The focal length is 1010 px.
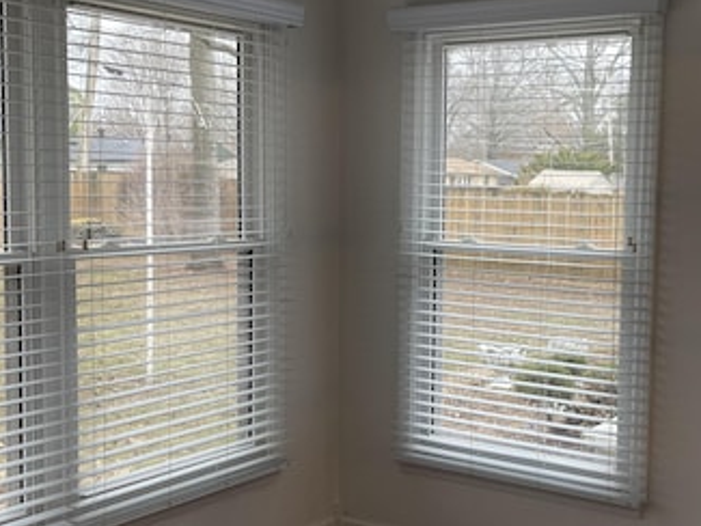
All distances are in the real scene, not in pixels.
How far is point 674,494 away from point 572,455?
1.21 feet

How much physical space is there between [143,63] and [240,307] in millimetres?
905

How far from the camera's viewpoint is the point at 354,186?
12.9 feet

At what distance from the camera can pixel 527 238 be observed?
3.52m

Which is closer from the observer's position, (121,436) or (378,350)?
(121,436)

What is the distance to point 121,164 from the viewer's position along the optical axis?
125 inches

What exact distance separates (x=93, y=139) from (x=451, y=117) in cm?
129

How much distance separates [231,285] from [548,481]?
131 cm

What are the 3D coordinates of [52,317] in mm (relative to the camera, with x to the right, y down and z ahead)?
(-850, 160, 2978)

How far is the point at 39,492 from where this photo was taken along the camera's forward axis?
3.01m

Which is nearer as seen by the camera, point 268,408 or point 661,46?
point 661,46

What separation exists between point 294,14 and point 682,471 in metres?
2.07

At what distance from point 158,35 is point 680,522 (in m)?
2.32

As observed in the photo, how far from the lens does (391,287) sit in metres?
3.88

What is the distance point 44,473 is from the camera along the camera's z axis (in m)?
2.98

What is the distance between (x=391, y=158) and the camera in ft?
12.6

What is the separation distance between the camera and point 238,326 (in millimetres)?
3627

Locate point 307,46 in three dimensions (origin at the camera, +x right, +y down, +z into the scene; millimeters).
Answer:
(-156, -807, 3799)

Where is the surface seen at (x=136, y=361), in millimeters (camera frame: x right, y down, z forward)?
(-671, 312, 3254)

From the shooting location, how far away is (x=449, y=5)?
3570mm

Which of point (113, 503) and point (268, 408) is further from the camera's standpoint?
point (268, 408)
